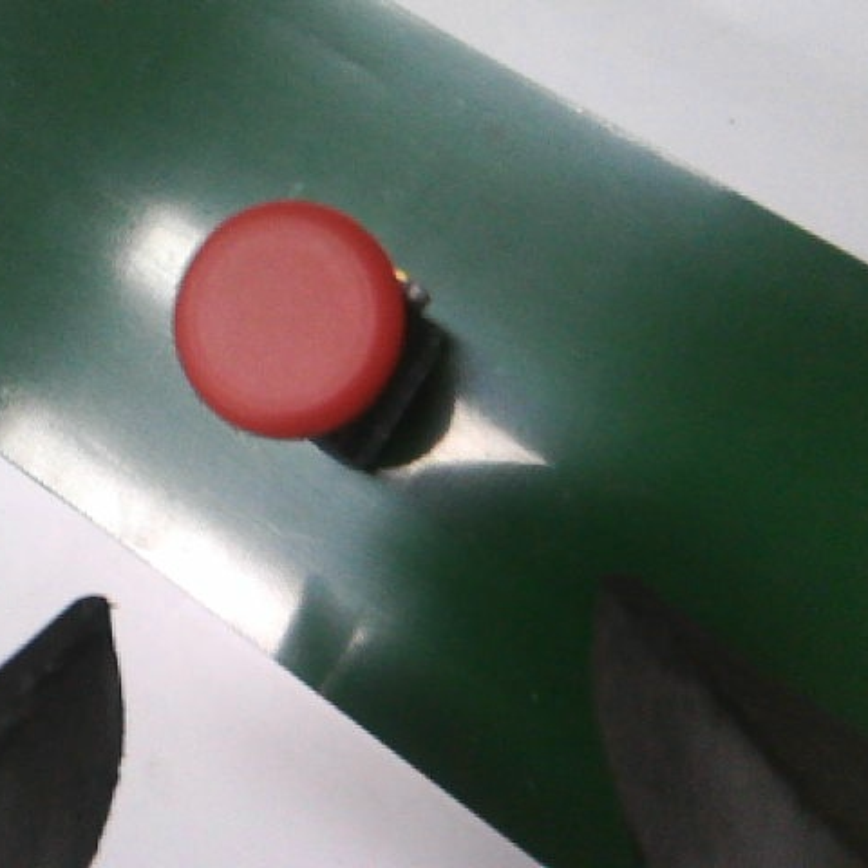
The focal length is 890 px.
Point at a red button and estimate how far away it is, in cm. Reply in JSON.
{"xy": [290, 306], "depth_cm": 14.2}
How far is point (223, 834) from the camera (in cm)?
28.1
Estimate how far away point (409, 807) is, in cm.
27.2
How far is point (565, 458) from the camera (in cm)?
20.6
